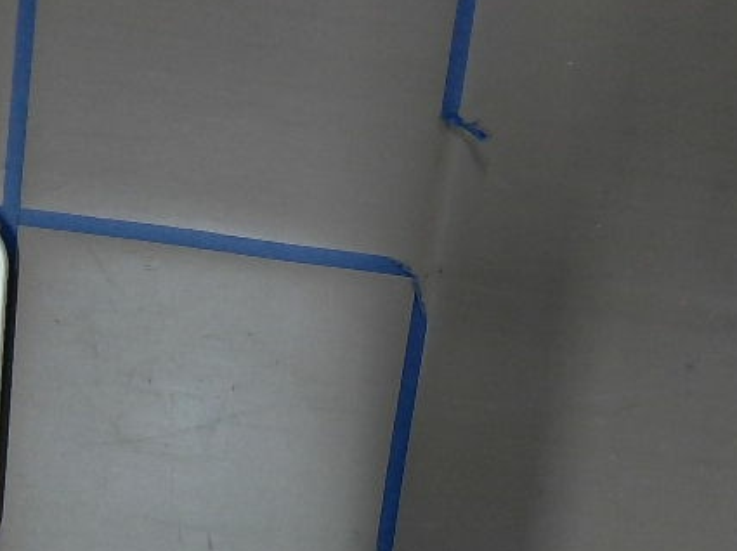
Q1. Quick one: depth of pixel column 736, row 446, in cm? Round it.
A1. 47

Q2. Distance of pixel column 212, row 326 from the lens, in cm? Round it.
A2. 46

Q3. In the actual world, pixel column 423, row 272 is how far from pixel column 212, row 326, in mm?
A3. 126

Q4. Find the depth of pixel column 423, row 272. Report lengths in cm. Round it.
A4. 46

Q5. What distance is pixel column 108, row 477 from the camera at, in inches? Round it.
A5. 19

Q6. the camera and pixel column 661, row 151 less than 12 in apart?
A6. No

